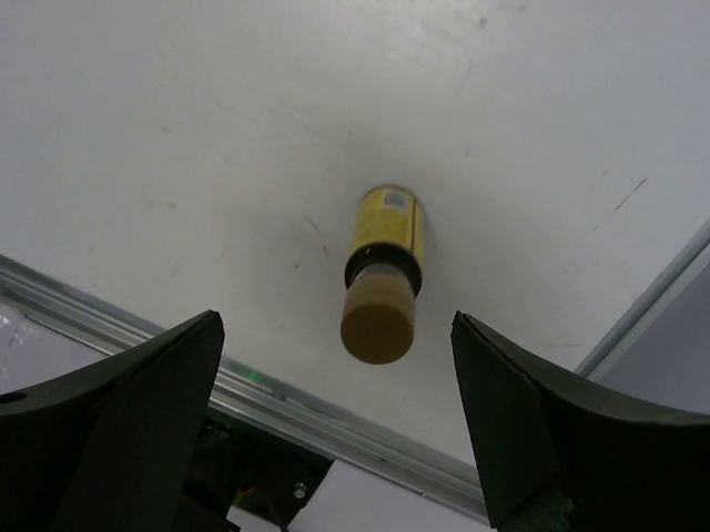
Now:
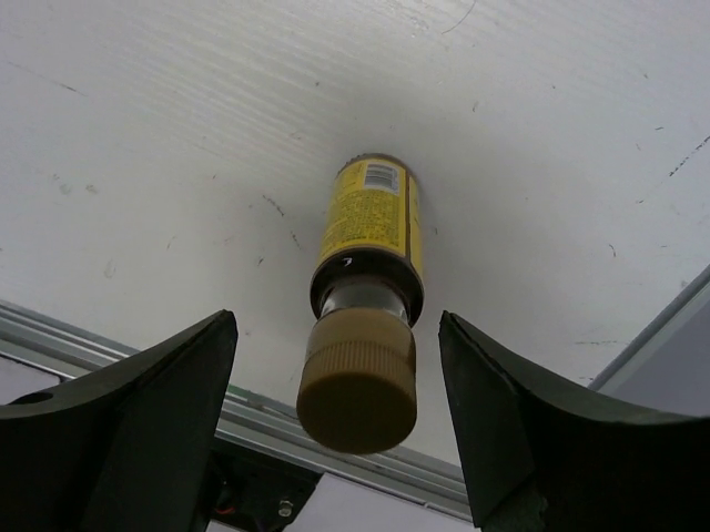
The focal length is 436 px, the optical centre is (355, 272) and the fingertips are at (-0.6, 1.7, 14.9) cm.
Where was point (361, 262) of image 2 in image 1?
[381, 252]
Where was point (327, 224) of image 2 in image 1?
[356, 231]
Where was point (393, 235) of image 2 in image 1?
[403, 236]
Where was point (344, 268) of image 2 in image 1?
[369, 256]
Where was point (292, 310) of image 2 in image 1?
[318, 309]
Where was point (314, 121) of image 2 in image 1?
[345, 159]
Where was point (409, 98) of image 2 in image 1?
[417, 145]
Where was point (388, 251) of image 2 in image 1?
[400, 245]
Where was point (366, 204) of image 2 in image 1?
[384, 217]
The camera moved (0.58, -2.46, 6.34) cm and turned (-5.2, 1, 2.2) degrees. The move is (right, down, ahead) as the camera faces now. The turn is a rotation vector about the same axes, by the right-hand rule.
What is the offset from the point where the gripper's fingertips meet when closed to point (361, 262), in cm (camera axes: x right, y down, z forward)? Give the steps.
Match in image 1: (381, 252)
Lens distortion: small
Without the rotation = (381, 252) rotated by (5.2, -1, -2.2) degrees = (372, 211)
Disparity in y = 211 − 262 = -51 px
Pixels from centre = 211 − 272 = -61 px
Depth = (focal length × move down − pixels from centre × move ahead) / disparity = (436 × (-2.46) − (-61) × 6.34) / (-51) = (-1072.56 − (-386.74)) / (-51) = -685.82 / (-51) = 13.4 cm
Right of the camera = (x − centre x) × depth / focal length = (361 − 355) × 13.4 / 436 = 0.2 cm
Down from the camera = (y − centre y) × depth / focal length = (262 − 272) × 13.4 / 436 = -0.3 cm
Offset = (right, down, depth) − fingertips = (0.2, -0.3, 13.4) − (-0.6, 1.7, 14.9) = (0.8, -2.0, -1.5) cm
Would closing now pinch that exact spot? no
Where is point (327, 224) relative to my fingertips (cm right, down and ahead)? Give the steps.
Match in image 1: (356, 231)
Lens distortion: small
Without the rotation = (356, 231) rotated by (5.2, -1, -2.2) degrees = (346, 191)
Disparity in y = 191 − 224 = -33 px
Pixels from centre = 191 − 272 = -81 px
Depth = (focal length × move down − pixels from centre × move ahead) / disparity = (436 × (-2.46) − (-81) × 6.34) / (-33) = (-1072.56 − (-513.54)) / (-33) = -559.02 / (-33) = 16.9 cm
Right of the camera = (x − centre x) × depth / focal length = (327 − 355) × 16.9 / 436 = -1.1 cm
Down from the camera = (y − centre y) × depth / focal length = (224 − 272) × 16.9 / 436 = -1.9 cm
Offset = (right, down, depth) − fingertips = (-1.1, -1.9, 16.9) − (-0.6, 1.7, 14.9) = (-0.5, -3.6, 2.0) cm
Would closing now pinch that exact spot? no
